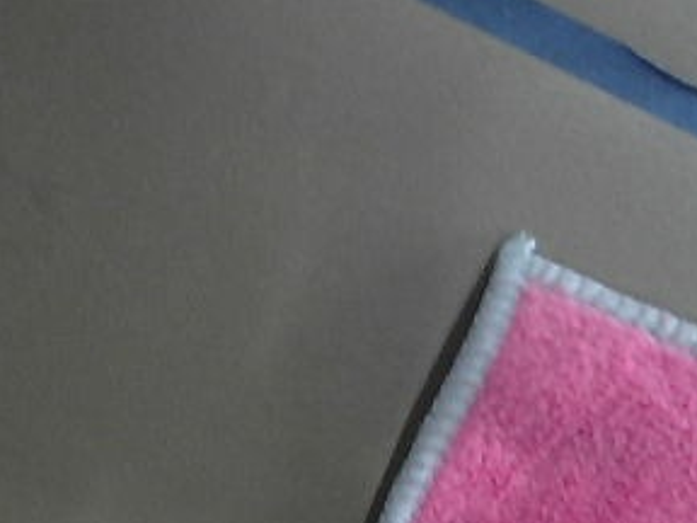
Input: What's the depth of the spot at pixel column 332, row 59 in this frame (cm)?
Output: around 20.9 centimetres
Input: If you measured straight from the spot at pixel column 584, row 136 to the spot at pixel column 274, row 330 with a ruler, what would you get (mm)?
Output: around 70 millimetres
